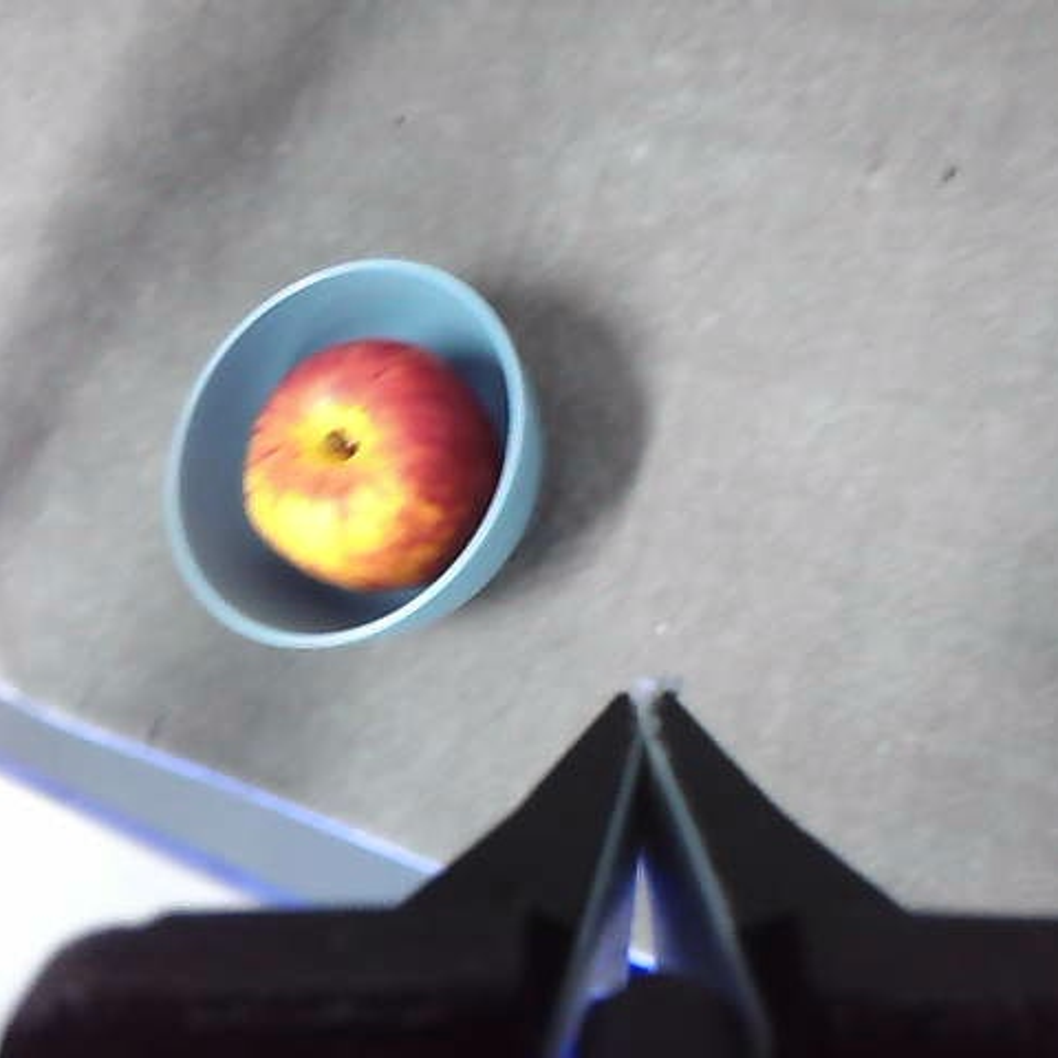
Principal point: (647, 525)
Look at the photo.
With the camera at the origin and axes x right, y down, z forward, what are the coordinates of the apple in centimetres?
=> (-7.7, -1.9, 28.0)
